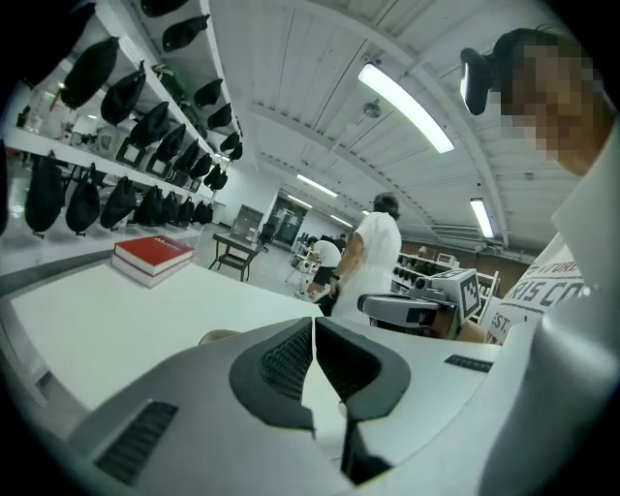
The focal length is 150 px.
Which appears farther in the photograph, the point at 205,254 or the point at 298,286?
the point at 298,286

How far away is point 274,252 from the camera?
14.338 ft

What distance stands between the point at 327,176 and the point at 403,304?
4.158 metres

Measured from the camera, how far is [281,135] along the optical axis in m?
2.631

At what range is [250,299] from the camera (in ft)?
1.654

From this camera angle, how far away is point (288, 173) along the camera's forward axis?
154.63 inches

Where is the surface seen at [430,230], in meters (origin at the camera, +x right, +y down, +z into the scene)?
(3.304, -0.463, 3.368)

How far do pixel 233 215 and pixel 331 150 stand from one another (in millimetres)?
3269

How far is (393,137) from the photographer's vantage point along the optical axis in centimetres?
162.0

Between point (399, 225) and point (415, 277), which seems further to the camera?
point (399, 225)

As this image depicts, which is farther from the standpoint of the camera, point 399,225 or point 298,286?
point 399,225

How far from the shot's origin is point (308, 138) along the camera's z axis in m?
2.188

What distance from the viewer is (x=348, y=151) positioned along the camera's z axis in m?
2.387

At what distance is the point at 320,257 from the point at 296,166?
284.2 centimetres

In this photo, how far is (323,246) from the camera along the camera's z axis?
2.594m

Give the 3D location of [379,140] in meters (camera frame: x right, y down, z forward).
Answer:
(1.045, -1.619, 1.828)

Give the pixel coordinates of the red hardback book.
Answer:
(153,256)

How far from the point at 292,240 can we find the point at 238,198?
6.738 ft
